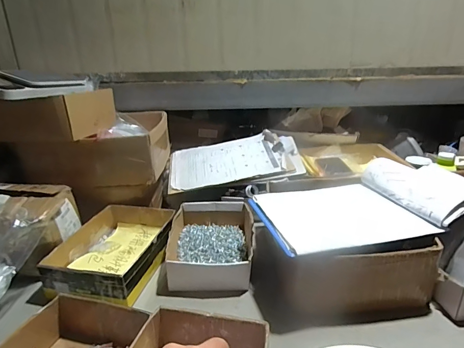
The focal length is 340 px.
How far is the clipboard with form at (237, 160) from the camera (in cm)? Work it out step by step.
Endpoints: (169, 172), (298, 153)
Physical span ~ 36.2 cm
Apparent span = sqrt((298 - 169)**2 + (172 - 153)**2) = 130 px
Distance = focal length * physical span / apparent span = 340 * 36.2 / 130 = 94.7 cm
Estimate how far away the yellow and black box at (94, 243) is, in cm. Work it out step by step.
Endpoints: (41, 260), (163, 260)
Physical span ~ 25.8 cm
Apparent span = 163 - 41 = 122 px
Distance = focal length * physical span / apparent span = 340 * 25.8 / 122 = 71.9 cm
